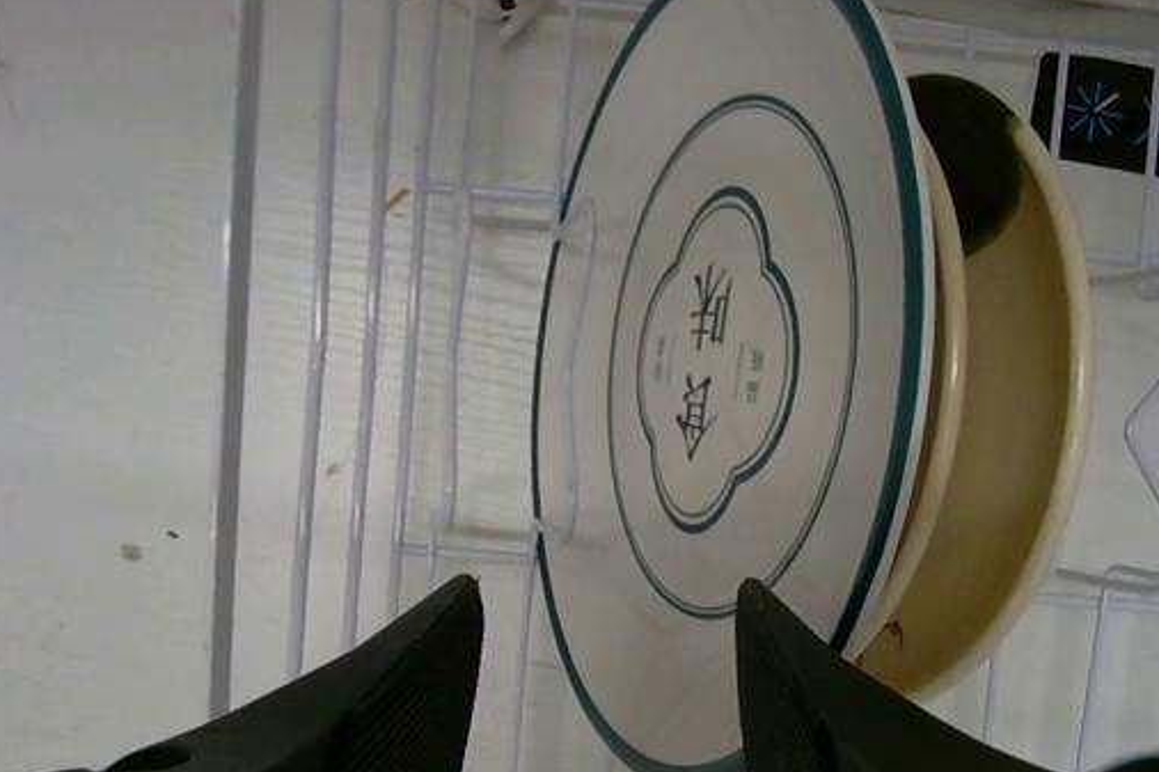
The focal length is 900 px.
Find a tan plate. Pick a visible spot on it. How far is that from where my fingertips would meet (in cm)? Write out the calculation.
Where the fingertips would meet: pixel (608, 599), depth ≈ 14.9 cm
Tan plate: pixel (1018, 461), depth ≈ 16.9 cm
Ahead = object depth − fingertip depth = 16.9 − 14.9 = 2.0 cm
Right of the fingertips ≈ 7.7 cm
Down from the fingertips ≈ -2.4 cm
Straight-line distance = √(ahead² + right² + down²) = √(2.0² + 7.7² + (-2.4)²) = 8.3 cm
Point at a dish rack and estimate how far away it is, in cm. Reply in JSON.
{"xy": [344, 280], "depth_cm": 29.2}
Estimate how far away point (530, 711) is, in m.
0.307
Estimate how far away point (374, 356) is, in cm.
29.4
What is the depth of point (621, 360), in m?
0.250
